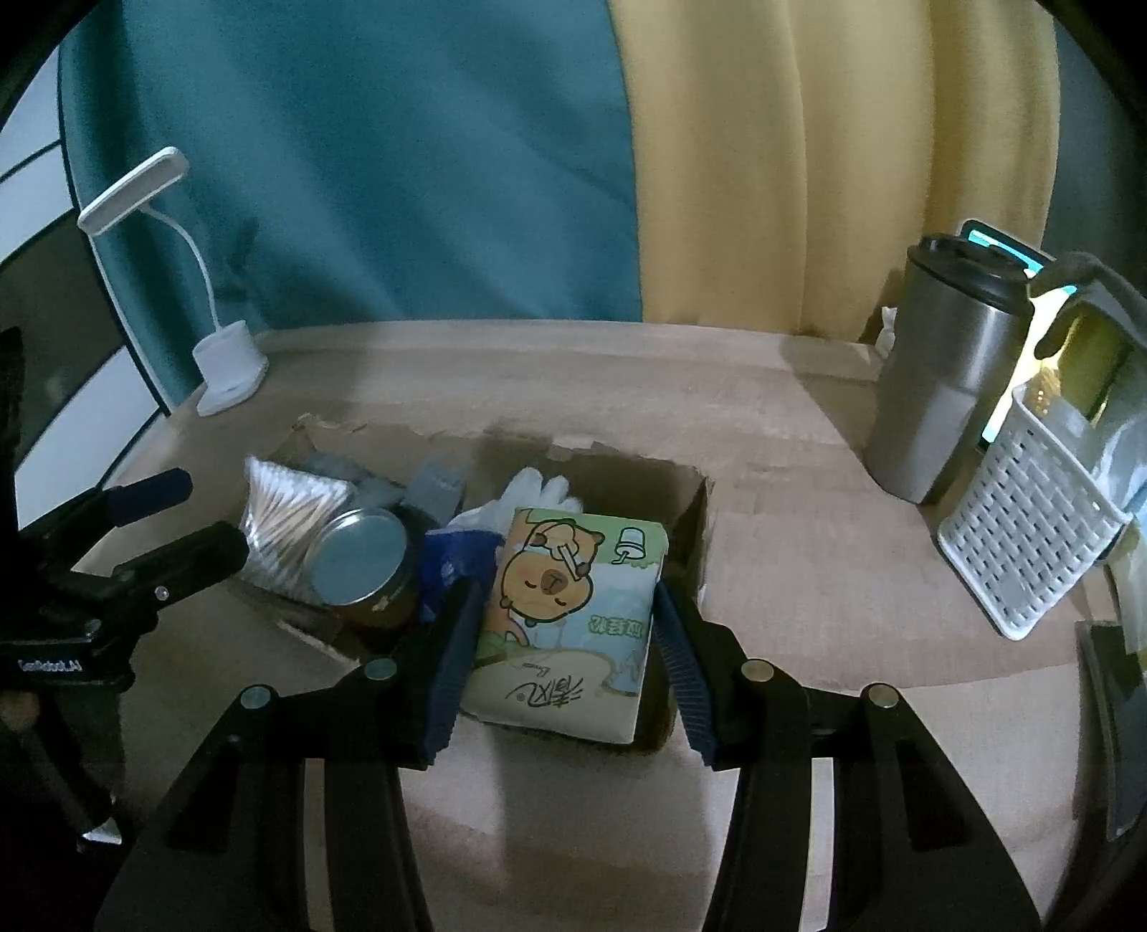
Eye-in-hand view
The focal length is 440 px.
Query: To grasp the cartoon-printed tissue pack, what opening width is needed?
[A] 2.8 centimetres
[B] 9.9 centimetres
[C] 4.3 centimetres
[D] 6.5 centimetres
Result: C
Query: How far does the camera sit from the cartoon-printed tissue pack?
[A] 7.3 centimetres
[B] 10.5 centimetres
Result: B
